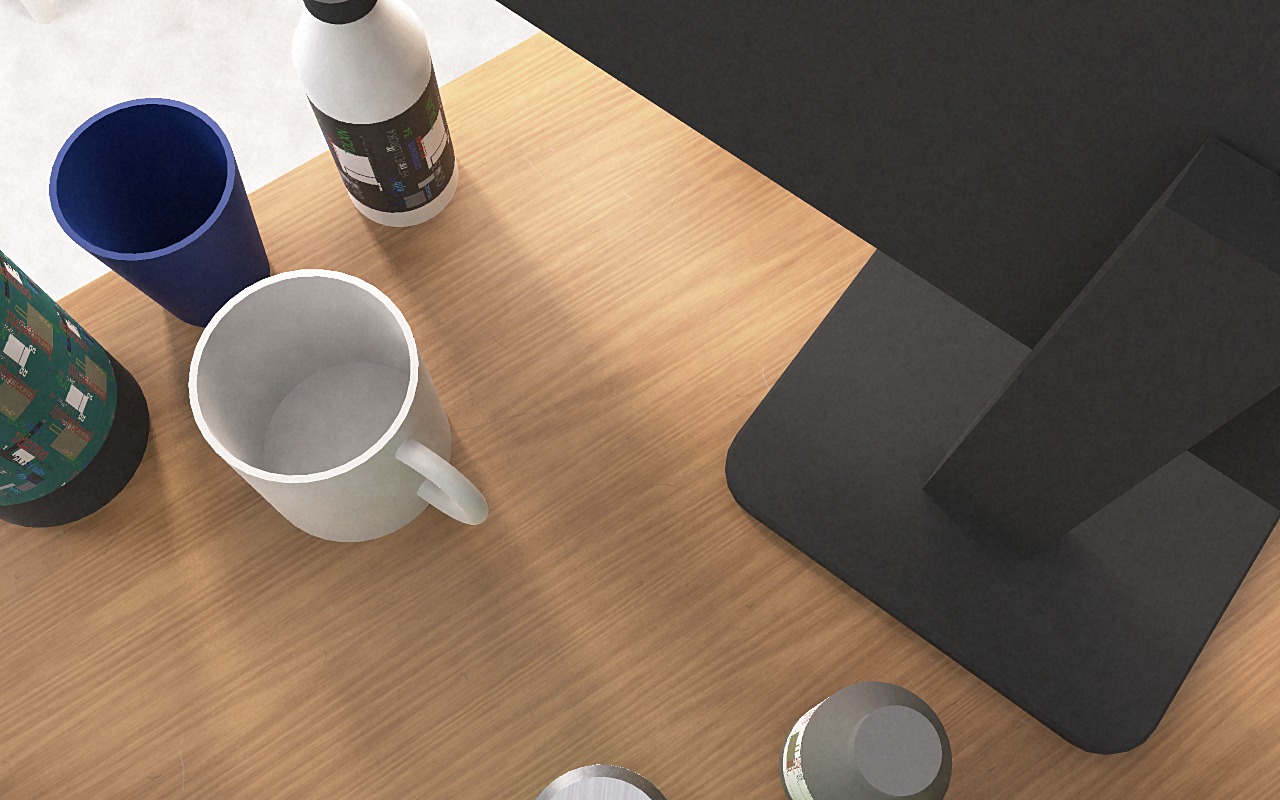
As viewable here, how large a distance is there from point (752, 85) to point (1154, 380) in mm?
168

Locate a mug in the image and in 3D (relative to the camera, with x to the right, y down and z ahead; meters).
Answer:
(325, 405), at (-0.146, 0.003, 0.585)

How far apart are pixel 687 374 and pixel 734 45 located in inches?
7.89

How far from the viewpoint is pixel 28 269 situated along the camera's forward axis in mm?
1448

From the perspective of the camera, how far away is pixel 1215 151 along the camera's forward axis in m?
0.319

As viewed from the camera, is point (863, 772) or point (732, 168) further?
point (732, 168)

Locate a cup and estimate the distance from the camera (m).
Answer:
[157,202], 0.582 m

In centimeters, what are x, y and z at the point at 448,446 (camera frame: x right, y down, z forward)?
(-8.7, 2.1, 57.3)

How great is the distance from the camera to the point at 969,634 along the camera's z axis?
0.547 meters

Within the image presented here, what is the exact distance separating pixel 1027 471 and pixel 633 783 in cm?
19.6

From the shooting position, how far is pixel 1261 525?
0.565 meters

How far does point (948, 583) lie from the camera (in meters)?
0.555

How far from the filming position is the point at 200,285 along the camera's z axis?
0.547 m

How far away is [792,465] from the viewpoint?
57.2cm

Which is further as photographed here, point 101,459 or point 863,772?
point 101,459

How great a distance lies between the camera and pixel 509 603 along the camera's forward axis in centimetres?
55.9

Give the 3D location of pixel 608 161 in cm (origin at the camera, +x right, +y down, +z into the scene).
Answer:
(-1.6, -12.0, 63.4)

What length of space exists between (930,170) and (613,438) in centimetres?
22.3

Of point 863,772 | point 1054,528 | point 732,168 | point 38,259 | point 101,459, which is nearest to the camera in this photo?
point 863,772
